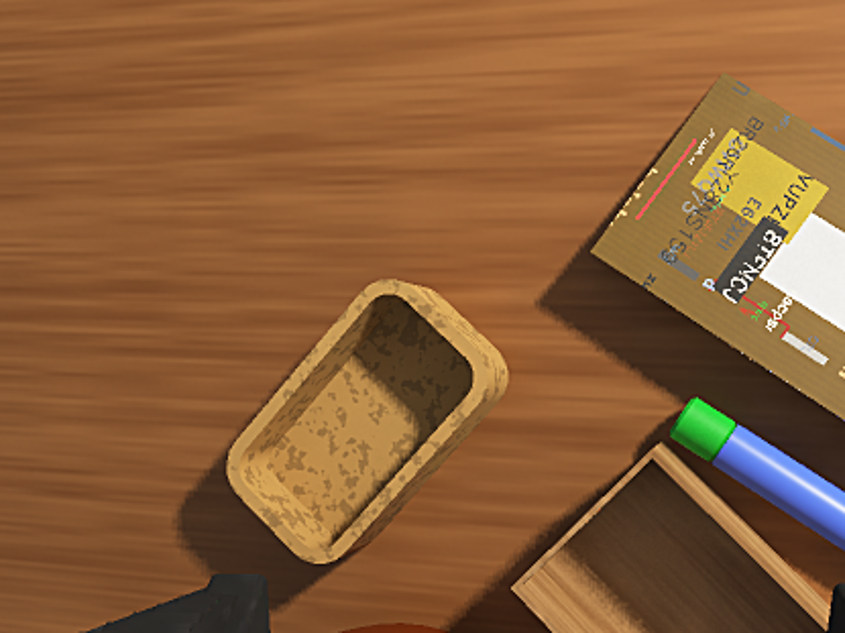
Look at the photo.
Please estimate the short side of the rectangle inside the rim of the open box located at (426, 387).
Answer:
3.7 cm.
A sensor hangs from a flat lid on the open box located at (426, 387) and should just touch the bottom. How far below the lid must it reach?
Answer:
2.0 cm.
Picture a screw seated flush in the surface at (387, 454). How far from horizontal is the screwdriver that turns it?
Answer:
90°.
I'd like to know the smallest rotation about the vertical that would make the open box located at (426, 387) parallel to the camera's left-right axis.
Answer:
47°.
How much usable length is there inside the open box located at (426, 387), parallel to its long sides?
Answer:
6.9 cm.
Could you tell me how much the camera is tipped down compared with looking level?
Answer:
72°.
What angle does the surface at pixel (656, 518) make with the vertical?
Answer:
90°.
